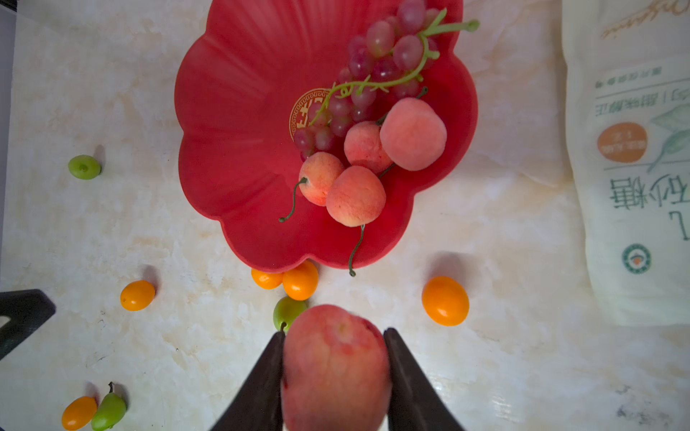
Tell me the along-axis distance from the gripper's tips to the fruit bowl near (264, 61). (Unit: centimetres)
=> 21.5 centimetres
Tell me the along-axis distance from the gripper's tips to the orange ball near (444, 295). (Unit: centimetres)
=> 6.5 centimetres
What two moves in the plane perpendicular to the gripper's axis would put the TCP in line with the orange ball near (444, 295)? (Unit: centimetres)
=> right 8.0 centimetres, down 4.5 centimetres
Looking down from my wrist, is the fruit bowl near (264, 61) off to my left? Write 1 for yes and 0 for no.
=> 1
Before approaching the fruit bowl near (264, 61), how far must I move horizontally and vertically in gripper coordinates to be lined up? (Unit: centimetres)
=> left 6.8 centimetres, up 9.8 centimetres
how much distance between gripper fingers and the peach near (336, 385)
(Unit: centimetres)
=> 2.4 centimetres
